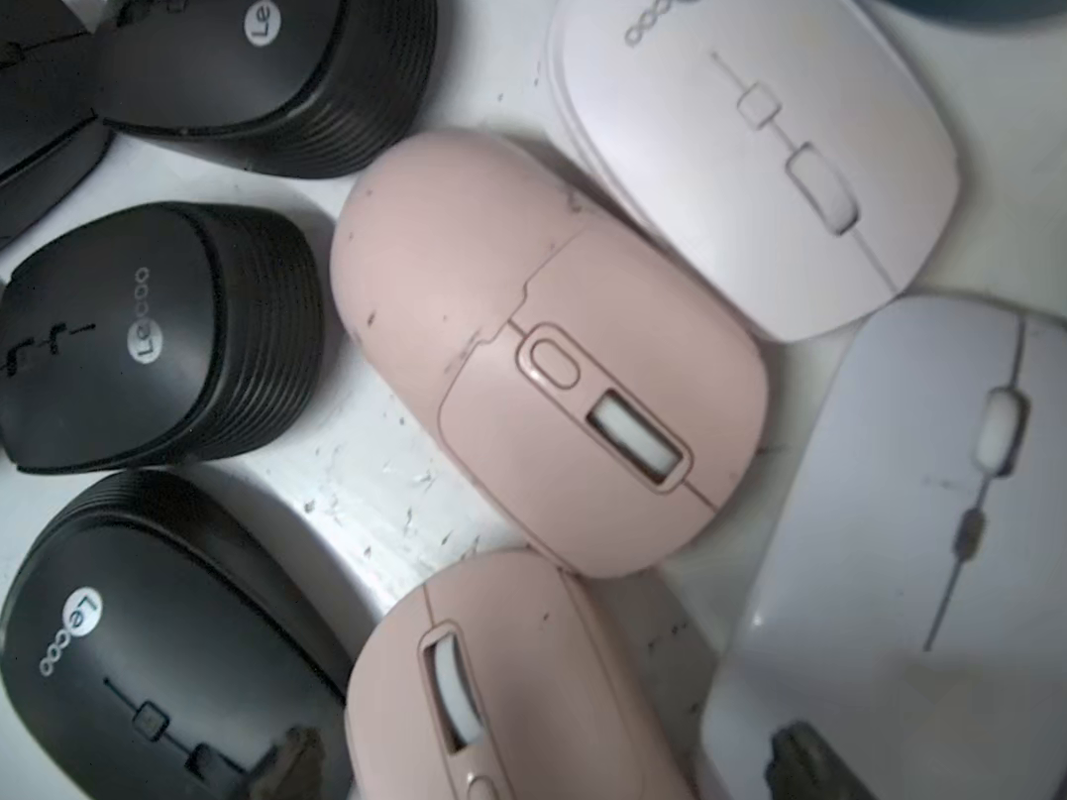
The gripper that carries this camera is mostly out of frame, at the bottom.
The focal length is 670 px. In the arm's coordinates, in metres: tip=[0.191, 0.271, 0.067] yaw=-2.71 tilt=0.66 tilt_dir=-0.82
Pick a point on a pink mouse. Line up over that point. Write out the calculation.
Pink mouse: pixel (509, 770)
Going straight down, the gripper lands at: (584, 707)
Offset right in the picture ≈ -0.012 m
Offset up in the picture ≈ -0.009 m
Picture right, in the arm's axes = (cos(yaw), sin(yaw)) = (cos(-2.71), sin(-2.71)) = (-0.908, -0.418)
Picture up, in the arm's axes = (-sin(yaw), cos(yaw)) = (0.418, -0.908)
Move = offset right × picture right + offset up × picture up = -0.012 × (-0.908, -0.418) + (-0.009) × (0.418, -0.908) = (0.007, 0.013) m
Target = tip + move = (0.191, 0.271) + (0.007, 0.013) = (0.198, 0.284) m
Length of the move = √(0.007² + 0.013²) = 0.015 m
Lined up before moving (within 0.02 m)? 0.015 < 0.02, so yes
